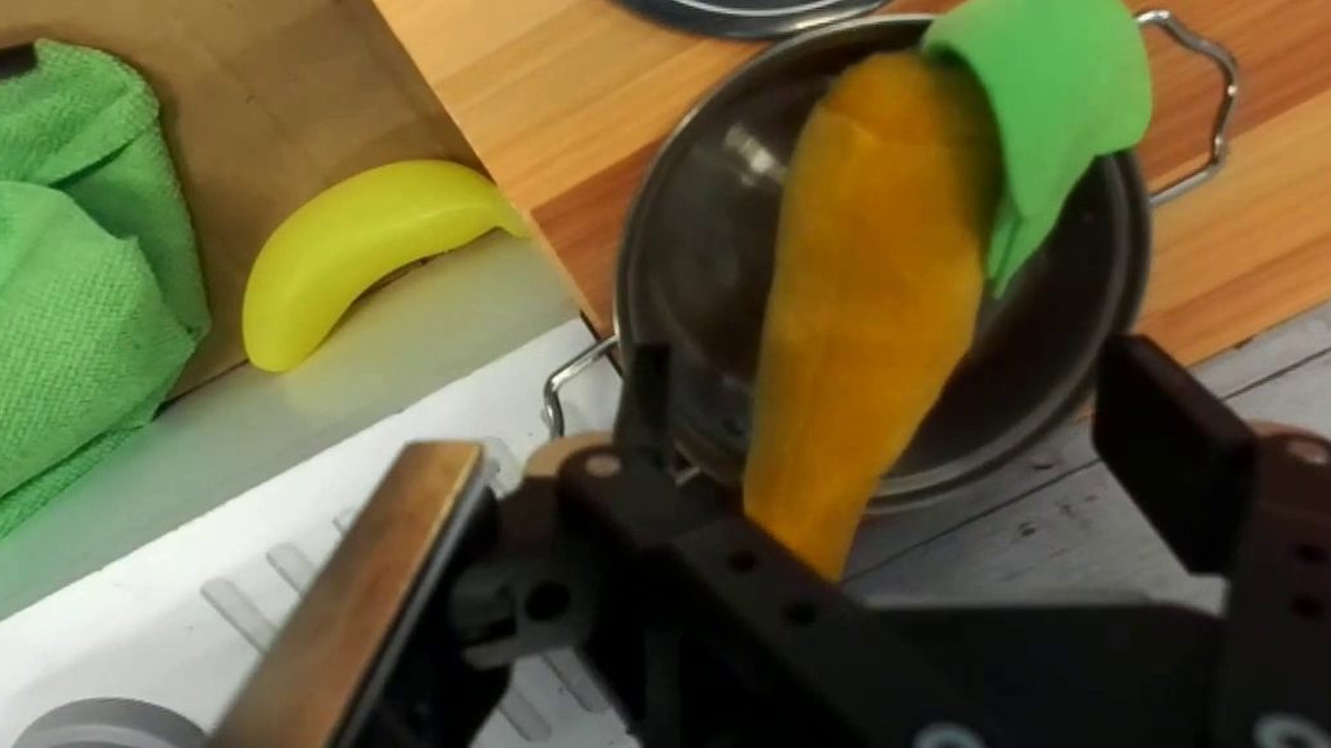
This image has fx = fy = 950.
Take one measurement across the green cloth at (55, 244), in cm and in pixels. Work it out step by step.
True size ≈ 13.4 cm
Edges: (55, 43), (55, 495)
Size in the image = 495 - 43 = 452 px
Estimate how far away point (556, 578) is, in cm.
11.5
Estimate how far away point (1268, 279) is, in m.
0.21
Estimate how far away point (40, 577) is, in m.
0.23
